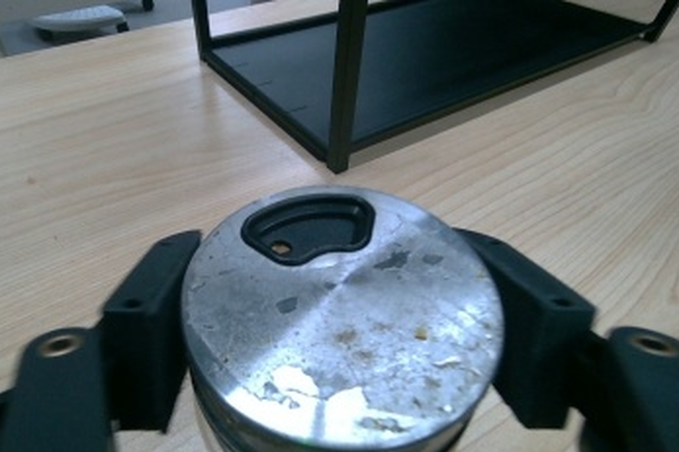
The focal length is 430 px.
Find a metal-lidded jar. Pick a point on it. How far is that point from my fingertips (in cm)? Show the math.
Where the fingertips would meet: pixel (316, 263), depth ≈ 11.4 cm
Metal-lidded jar: pixel (341, 306), depth ≈ 7.5 cm
Ahead = object depth − fingertip depth = 7.5 − 11.4 = -3.9 cm
Right of the fingertips ≈ 0.1 cm
Down from the fingertips ≈ 0.5 cm
Straight-line distance = √(ahead² + right² + down²) = √((-3.9)² + 0.1² + 0.5²) = 3.9 cm
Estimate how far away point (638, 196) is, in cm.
28.9
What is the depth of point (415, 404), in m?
0.061
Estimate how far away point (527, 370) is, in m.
0.074
